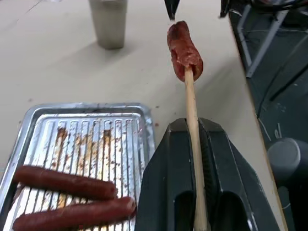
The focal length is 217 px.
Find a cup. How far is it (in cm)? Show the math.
Position in the image: (108, 17)
Endpoints: (92, 17), (125, 17)
Apparent span = 125 − 92 = 33 px
Real span ≈ 5.0 cm
Depth = focal length × real span / apparent span = 217 × 5.0 / 33 = 32.9 cm
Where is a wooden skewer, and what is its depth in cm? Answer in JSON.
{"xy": [191, 96], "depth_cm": 10.5}
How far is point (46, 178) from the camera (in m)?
0.189
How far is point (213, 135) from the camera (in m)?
0.074
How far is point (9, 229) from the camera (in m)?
0.167
